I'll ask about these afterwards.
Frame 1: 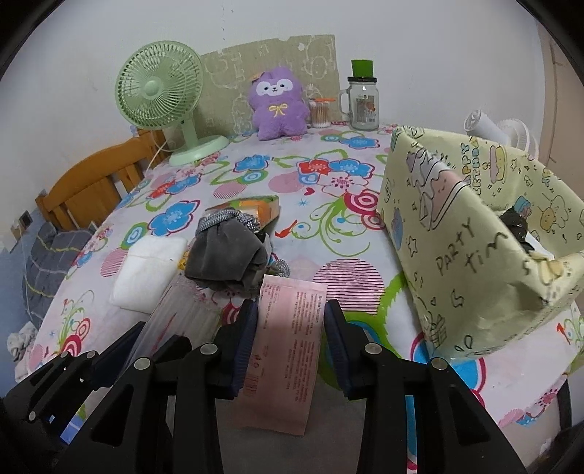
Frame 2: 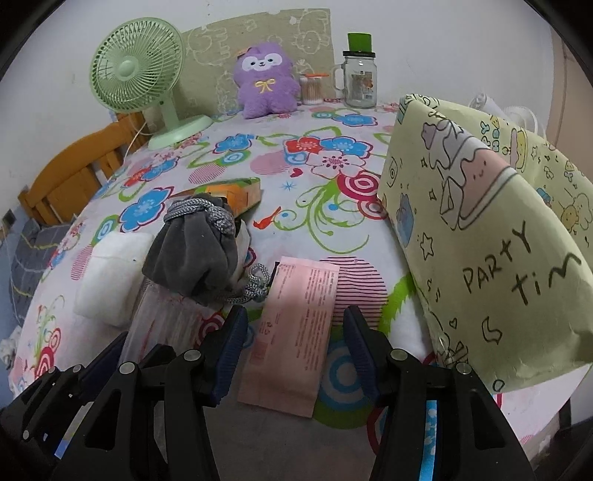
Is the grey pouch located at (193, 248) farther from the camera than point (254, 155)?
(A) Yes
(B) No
B
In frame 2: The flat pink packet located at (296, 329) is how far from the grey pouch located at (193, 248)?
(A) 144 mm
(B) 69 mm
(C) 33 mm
B
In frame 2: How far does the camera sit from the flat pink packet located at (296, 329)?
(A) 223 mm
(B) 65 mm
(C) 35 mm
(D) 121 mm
D
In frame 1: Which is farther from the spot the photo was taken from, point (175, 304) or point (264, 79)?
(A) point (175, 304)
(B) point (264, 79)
B
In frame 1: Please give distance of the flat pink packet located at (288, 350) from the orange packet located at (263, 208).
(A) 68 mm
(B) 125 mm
B
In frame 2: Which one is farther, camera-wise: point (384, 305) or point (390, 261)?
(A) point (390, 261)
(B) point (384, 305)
A
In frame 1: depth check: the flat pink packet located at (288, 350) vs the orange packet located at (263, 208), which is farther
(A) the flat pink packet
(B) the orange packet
B
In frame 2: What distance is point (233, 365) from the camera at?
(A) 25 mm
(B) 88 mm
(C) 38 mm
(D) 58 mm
B
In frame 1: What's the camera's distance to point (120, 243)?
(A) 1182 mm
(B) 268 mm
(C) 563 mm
B
